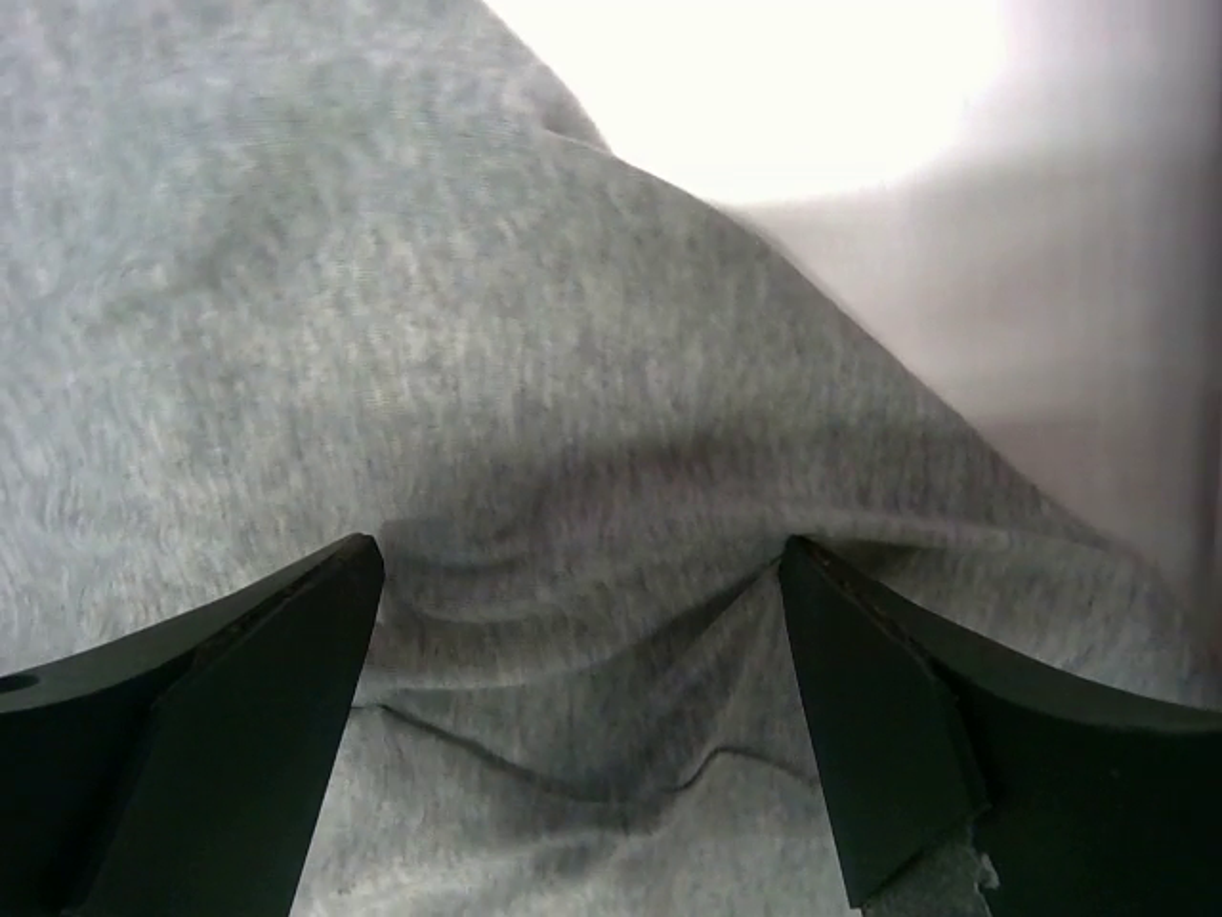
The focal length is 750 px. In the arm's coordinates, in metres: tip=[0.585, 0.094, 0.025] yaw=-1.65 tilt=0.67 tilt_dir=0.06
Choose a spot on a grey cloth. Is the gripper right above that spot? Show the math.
Grey cloth: pixel (337, 281)
Spot straight below the gripper: (579, 553)
Gap right in the picture ≈ -0.047 m
Gap up in the picture ≈ 0.052 m
Picture right, in the arm's axes = (cos(yaw), sin(yaw)) = (cos(-1.65), sin(-1.65)) = (-0.079, -0.997)
Picture up, in the arm's axes = (-sin(yaw), cos(yaw)) = (0.997, -0.079)
Move = gap right * picture right + gap up * picture up = -0.047 * (-0.079, -0.997) + 0.052 * (0.997, -0.079) = (0.056, 0.043) m
New position = tip + move = (0.585, 0.094) + (0.056, 0.043) = (0.641, 0.137) m
Distance to move = sqrt(0.056^2 + 0.043^2) = 0.071 m
Lined up (within 0.02 m)? 0.071 >= 0.02, so no
